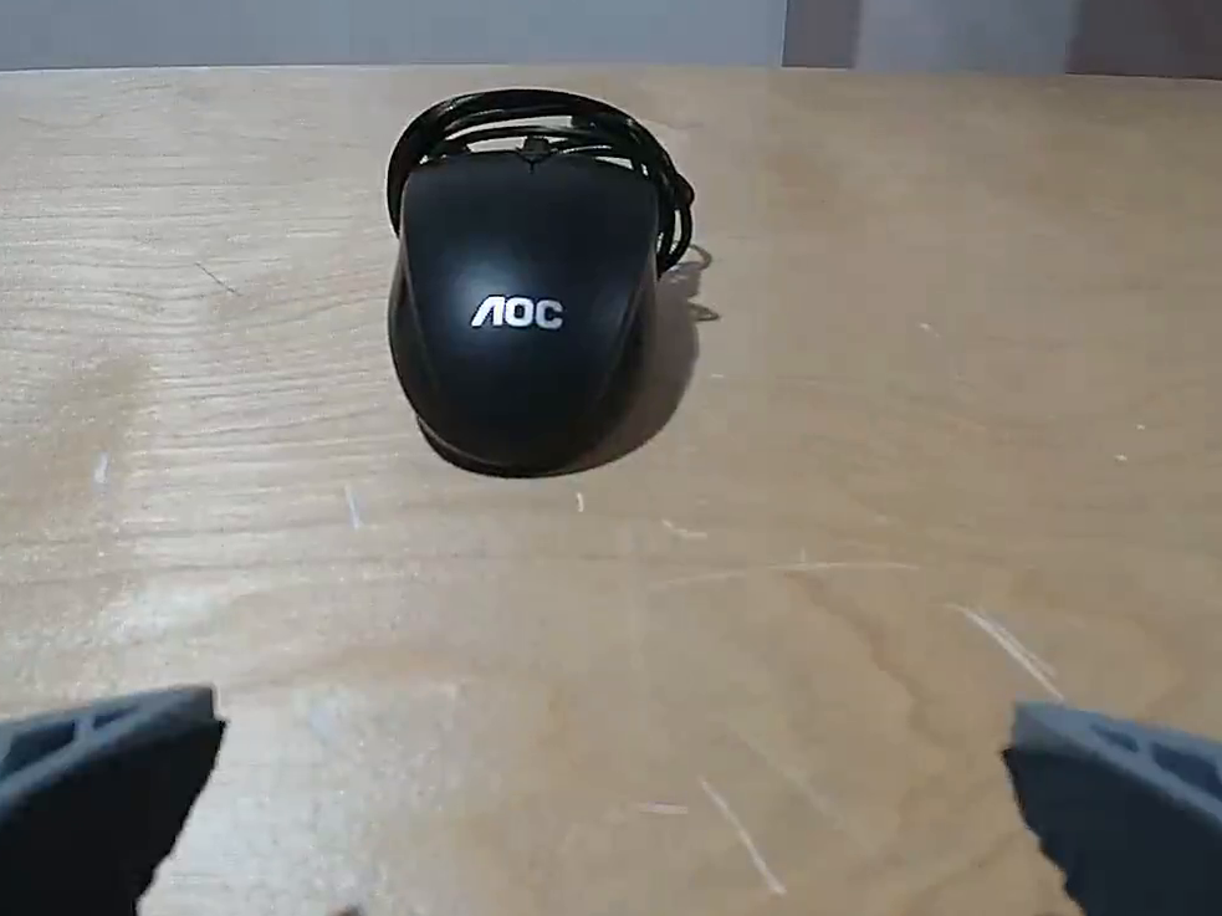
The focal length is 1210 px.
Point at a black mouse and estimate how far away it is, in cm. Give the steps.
Position in the image: (545, 214)
Opposite edges: (392, 283), (660, 279)
Size in pixels = sqrt((660 - 392)^2 + (283 - 279)^2) = 268 px
Actual size ≈ 5.5 cm
Depth = focal length * actual size / size in pixels = 1210 * 5.5 / 268 = 24.8 cm
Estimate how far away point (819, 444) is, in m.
0.25
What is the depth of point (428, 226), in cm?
25.1
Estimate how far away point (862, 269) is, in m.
0.34
